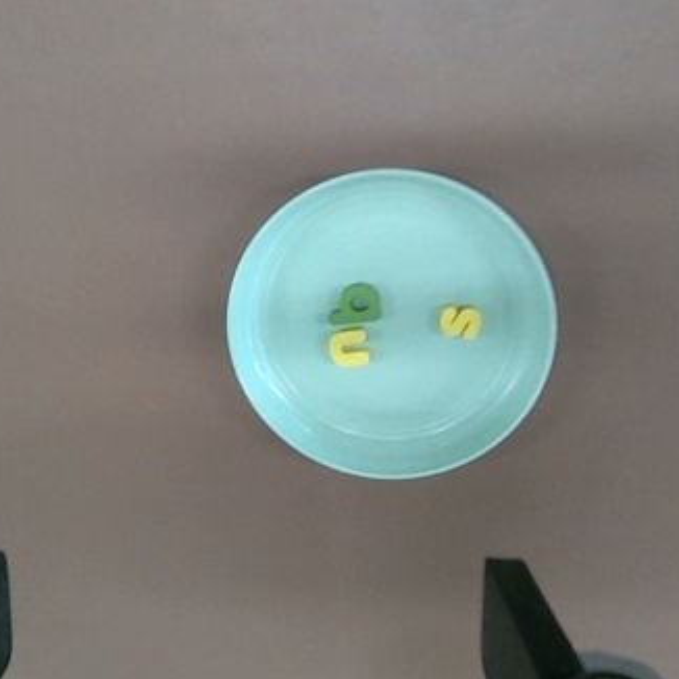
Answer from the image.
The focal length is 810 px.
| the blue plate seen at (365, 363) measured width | 199 millimeters |
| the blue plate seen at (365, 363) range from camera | 515 millimeters |
